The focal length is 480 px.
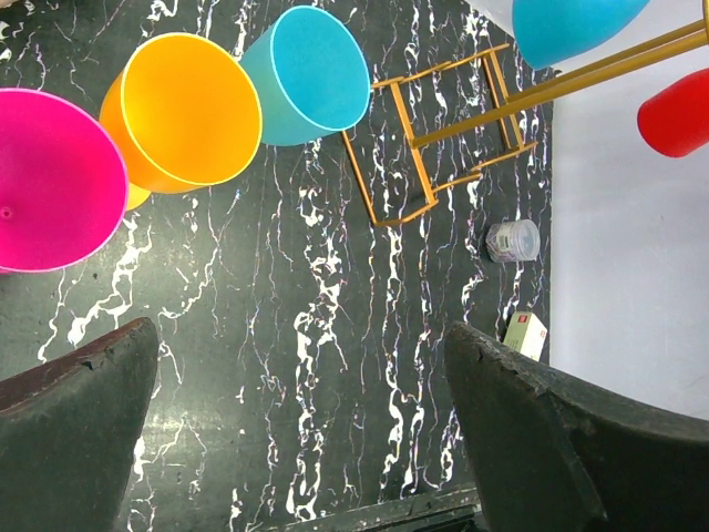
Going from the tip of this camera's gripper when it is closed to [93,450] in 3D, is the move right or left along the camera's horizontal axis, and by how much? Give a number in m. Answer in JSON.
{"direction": "left", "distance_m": 0.039}

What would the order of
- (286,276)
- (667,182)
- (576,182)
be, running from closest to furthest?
(286,276)
(667,182)
(576,182)

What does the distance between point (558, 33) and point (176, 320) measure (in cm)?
43.4

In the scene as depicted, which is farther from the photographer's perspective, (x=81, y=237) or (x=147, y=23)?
(x=147, y=23)

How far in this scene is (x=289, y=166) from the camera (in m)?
0.498

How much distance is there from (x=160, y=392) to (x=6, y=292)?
0.472 feet

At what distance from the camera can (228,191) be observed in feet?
1.471

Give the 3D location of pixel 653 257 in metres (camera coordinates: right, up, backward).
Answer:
(0.469, 0.013, -0.801)

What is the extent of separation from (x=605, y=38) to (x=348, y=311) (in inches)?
14.24

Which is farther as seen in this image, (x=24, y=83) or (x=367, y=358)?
(x=367, y=358)

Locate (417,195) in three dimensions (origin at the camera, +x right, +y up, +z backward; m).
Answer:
(0.080, 0.091, -0.636)

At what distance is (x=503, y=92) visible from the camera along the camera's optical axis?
780 mm

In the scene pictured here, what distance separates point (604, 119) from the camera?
2.911 feet

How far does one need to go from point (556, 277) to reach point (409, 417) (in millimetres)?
428

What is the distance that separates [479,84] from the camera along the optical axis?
0.749 m

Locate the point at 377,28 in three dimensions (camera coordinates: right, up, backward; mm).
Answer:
(27, 295, -601)

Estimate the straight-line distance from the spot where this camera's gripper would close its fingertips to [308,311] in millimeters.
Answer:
360

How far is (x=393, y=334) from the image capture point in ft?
1.948

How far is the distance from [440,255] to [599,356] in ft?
1.241

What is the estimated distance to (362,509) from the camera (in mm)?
545

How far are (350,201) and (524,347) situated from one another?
1.192 feet

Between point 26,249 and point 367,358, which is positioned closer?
point 26,249

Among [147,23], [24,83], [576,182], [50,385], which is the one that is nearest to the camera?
[50,385]

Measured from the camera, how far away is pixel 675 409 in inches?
29.61

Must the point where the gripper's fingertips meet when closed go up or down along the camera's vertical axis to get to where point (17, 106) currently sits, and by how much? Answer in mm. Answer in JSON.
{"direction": "up", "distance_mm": 93}

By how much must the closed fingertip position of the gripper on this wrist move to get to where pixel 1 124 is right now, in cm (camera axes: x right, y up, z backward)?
(-15.5, 8.9, -6.9)

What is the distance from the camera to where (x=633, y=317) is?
2.654 ft
